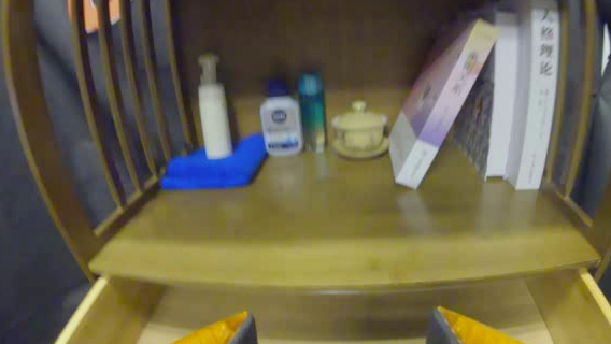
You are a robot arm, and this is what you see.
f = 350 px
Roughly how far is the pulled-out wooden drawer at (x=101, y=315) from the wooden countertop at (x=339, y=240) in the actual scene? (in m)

0.276 m

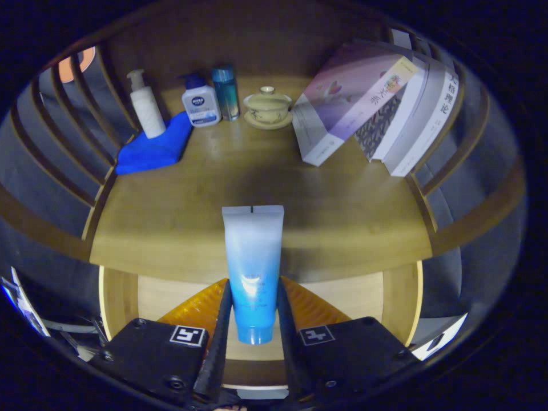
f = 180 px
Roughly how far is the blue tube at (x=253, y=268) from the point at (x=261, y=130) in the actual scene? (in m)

0.281 m

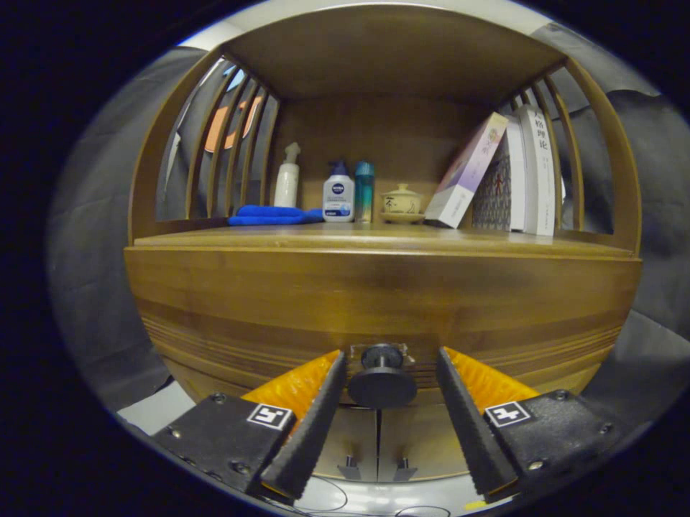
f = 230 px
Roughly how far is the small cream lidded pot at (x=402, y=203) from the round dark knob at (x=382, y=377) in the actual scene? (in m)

0.341 m

